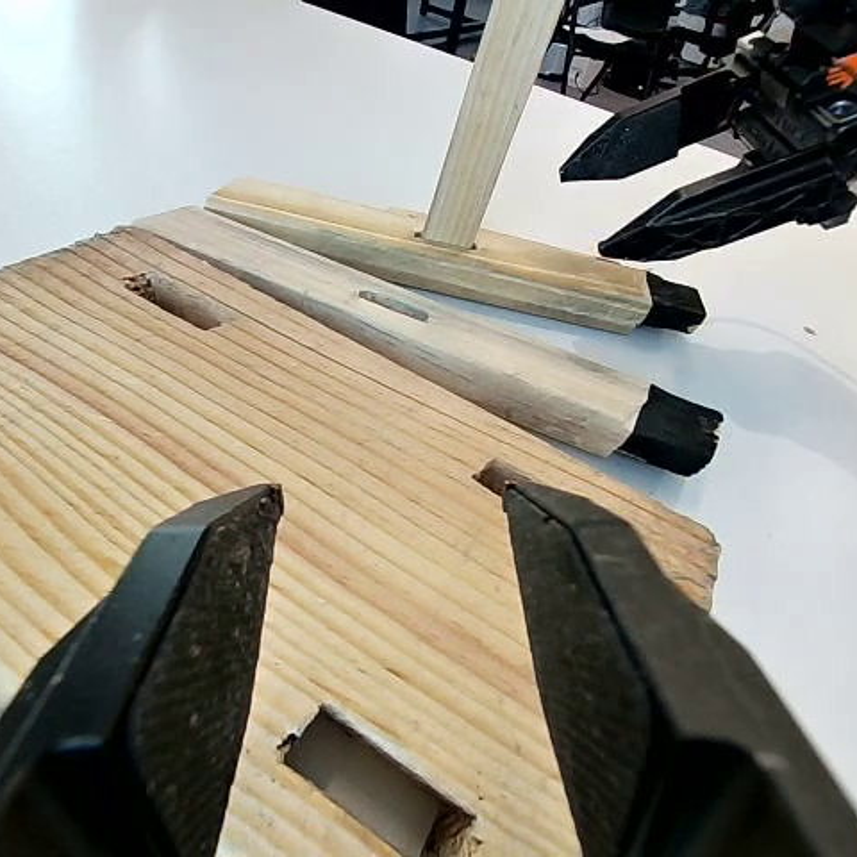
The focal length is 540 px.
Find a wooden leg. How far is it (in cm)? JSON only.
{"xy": [474, 168], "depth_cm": 23.4}
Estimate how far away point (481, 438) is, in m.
0.173
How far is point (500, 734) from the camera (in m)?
0.110
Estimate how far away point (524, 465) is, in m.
0.168
